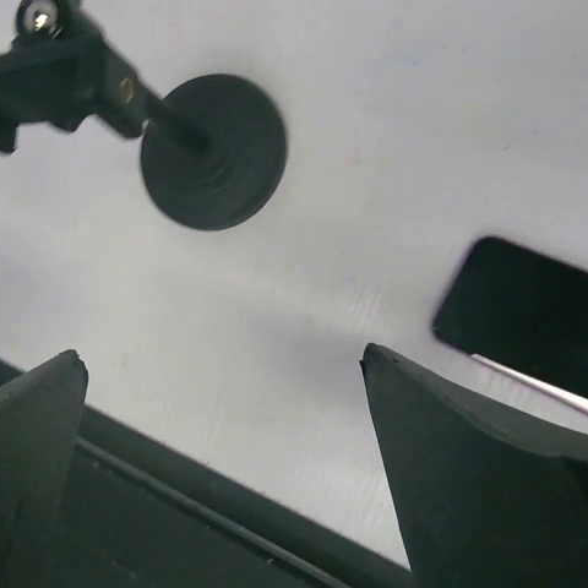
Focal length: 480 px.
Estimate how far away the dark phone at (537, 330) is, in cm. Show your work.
True span ~ 6.4 cm
Endpoints: (522, 373), (563, 264)
Span in the image = sqrt((563 - 522)**2 + (373 - 264)**2) = 116 px
Distance from the camera = focal length * true span / span in the image = 480 * 6.4 / 116 = 26.5 cm
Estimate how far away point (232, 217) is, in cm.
33.3
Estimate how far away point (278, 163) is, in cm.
32.3
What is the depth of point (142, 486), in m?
0.361
